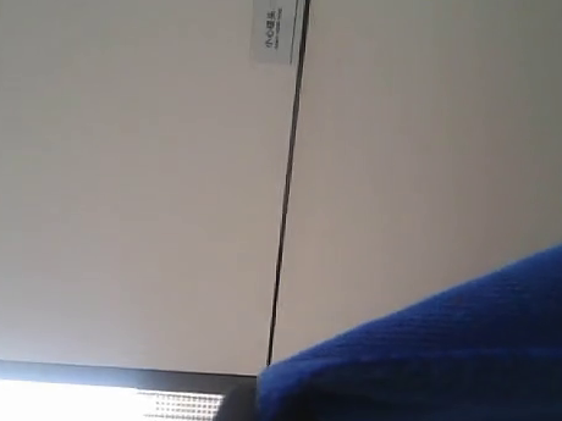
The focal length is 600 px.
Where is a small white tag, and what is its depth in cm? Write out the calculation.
Location: (269, 53)
Edge pixels: (253, 30), (298, 32)
Span in pixels = sqrt((298 - 253)^2 + (32 - 30)^2) = 45 px
Real span: about 5.9 cm
Depth = focal length * real span / span in pixels = 600 * 5.9 / 45 = 78.7 cm
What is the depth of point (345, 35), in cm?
79.7
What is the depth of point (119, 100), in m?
0.855
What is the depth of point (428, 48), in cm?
80.3
